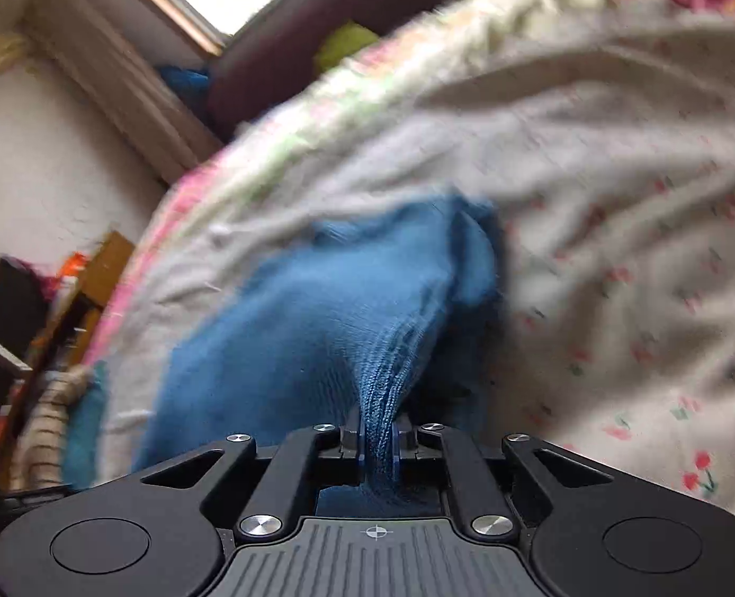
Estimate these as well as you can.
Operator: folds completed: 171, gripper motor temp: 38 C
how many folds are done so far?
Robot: 171 folds
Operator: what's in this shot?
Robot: A black gripper is pinching a fold of blue knit fabric lying on a pale sheet with a small red print.
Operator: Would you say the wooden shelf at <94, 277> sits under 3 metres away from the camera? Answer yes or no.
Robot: yes
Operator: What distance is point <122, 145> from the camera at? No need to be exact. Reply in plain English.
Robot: It's 2.11 metres away.
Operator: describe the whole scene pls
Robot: A dark two-jaw gripper at the bottom of the frame holds a gathered piece of blue fabric over a rumpled printed sheet. The view is tilted, with wooden furniture and striped and teal fabric at the left. A bright window, a curtain and a yellow-green item are in the background at the top.
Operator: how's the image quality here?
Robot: Soft and blurry, especially the background
